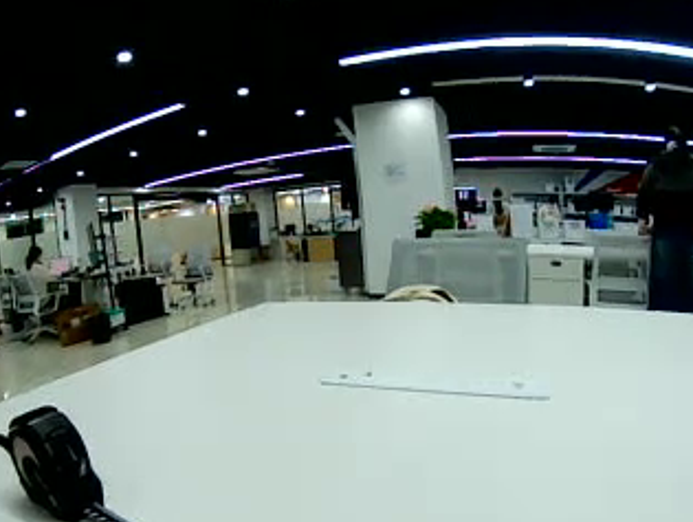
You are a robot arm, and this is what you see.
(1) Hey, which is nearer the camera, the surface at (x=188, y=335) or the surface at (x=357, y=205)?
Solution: That would be the surface at (x=188, y=335).
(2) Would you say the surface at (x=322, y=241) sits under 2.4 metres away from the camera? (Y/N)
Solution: N
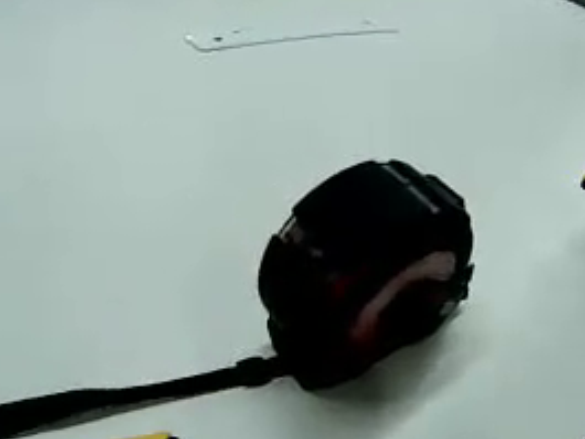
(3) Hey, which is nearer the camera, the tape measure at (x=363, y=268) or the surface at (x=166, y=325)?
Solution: That would be the tape measure at (x=363, y=268).
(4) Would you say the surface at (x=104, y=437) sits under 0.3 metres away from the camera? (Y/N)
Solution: Y
